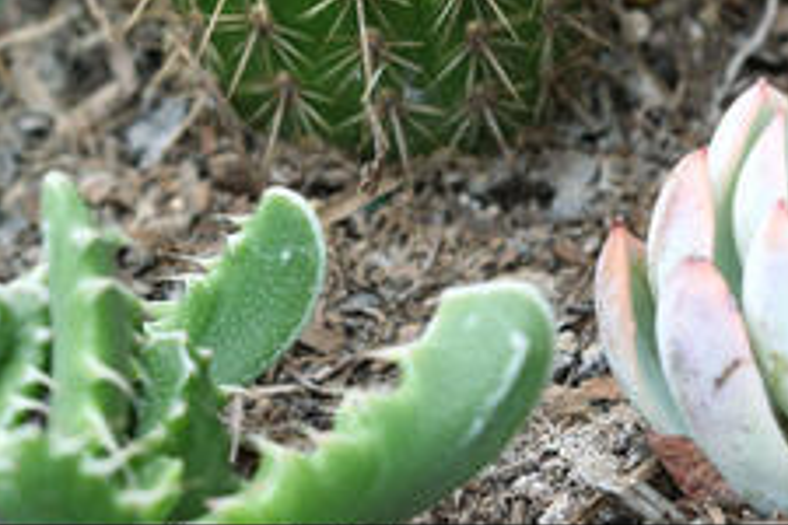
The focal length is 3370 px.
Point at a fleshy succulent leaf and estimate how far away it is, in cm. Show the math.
Location: (415, 421)
Edges: (211, 523), (551, 320)
Size in the image = √((551 − 211)² + (523 − 320)²) = 396 px
Real size ≈ 5.0 cm
Depth = focal length × real size / size in the image = 3370 × 5.0 / 396 = 42.6 cm
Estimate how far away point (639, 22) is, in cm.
57.0
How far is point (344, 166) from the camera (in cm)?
55.7
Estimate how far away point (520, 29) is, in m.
0.534
